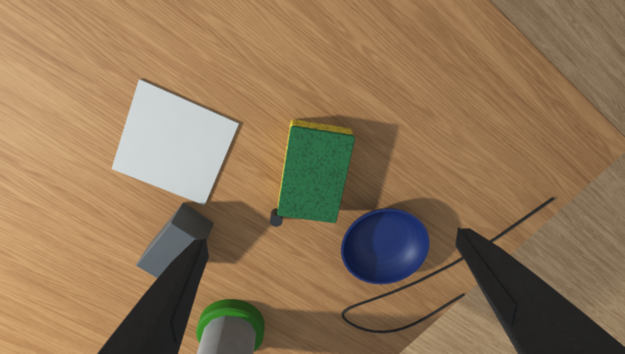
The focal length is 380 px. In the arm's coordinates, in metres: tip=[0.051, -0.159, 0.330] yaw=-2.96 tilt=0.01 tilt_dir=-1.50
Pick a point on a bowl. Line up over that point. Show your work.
Bowl: at (385, 246)
Spot straight below the gripper: (309, 95)
Gap right in the picture ≈ 0.090 m
Gap up in the picture ≈ -0.191 m
Picture right, in the arm's axes = (cos(yaw), sin(yaw)) = (cos(-2.96), sin(-2.96)) = (-0.984, -0.181)
Picture up, in the arm's axes = (-sin(yaw), cos(yaw)) = (0.181, -0.984)
Move = gap right * picture right + gap up * picture up = 0.090 * (-0.984, -0.181) + (-0.191) * (0.181, -0.984) = (-0.123, 0.172) m
New position = tip + move = (0.051, -0.159) + (-0.123, 0.172) = (-0.072, 0.013) m
Length of the move = sqrt((-0.123)^2 + 0.172^2) = 0.211 m
Already lined up (within 0.02 m)? 0.211 >= 0.02, so no
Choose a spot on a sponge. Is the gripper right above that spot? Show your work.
Sponge: at (315, 171)
Spot straight below the gripper: (309, 95)
Gap right in the picture ≈ 0.003 m
Gap up in the picture ≈ -0.074 m
Picture right, in the arm's axes = (cos(yaw), sin(yaw)) = (cos(-2.96), sin(-2.96)) = (-0.984, -0.181)
Picture up, in the arm's axes = (-sin(yaw), cos(yaw)) = (0.181, -0.984)
Move = gap right * picture right + gap up * picture up = 0.003 * (-0.984, -0.181) + (-0.074) * (0.181, -0.984) = (-0.016, 0.072) m
New position = tip + move = (0.051, -0.159) + (-0.016, 0.072) = (0.035, -0.087) m
Length of the move = sqrt((-0.016)^2 + 0.072^2) = 0.074 m
Lined up (within 0.02 m)? 0.074 >= 0.02, so no
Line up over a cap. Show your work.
Cap: at (276, 218)
Spot straight below the gripper: (309, 95)
Gap right in the picture ≈ -0.043 m
Gap up in the picture ≈ -0.136 m
Picture right, in the arm's axes = (cos(yaw), sin(yaw)) = (cos(-2.96), sin(-2.96)) = (-0.984, -0.181)
Picture up, in the arm's axes = (-sin(yaw), cos(yaw)) = (0.181, -0.984)
Move = gap right * picture right + gap up * picture up = -0.043 * (-0.984, -0.181) + (-0.136) * (0.181, -0.984) = (0.018, 0.142) m
New position = tip + move = (0.051, -0.159) + (0.018, 0.142) = (0.069, -0.017) m
Length of the move = sqrt(0.018^2 + 0.142^2) = 0.143 m
Already lined up (within 0.02 m)? 0.143 >= 0.02, so no
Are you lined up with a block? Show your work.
Block: at (174, 239)
Spot straight below the gripper: (309, 95)
Gap right in the picture ≈ -0.153 m
Gap up in the picture ≈ -0.141 m
Picture right, in the arm's axes = (cos(yaw), sin(yaw)) = (cos(-2.96), sin(-2.96)) = (-0.984, -0.181)
Picture up, in the arm's axes = (-sin(yaw), cos(yaw)) = (0.181, -0.984)
Move = gap right * picture right + gap up * picture up = -0.153 * (-0.984, -0.181) + (-0.141) * (0.181, -0.984) = (0.125, 0.166) m
New position = tip + move = (0.051, -0.159) + (0.125, 0.166) = (0.176, 0.007) m
Length of the move = sqrt(0.125^2 + 0.166^2) = 0.208 m
Lined up (within 0.02 m)? 0.208 >= 0.02, so no
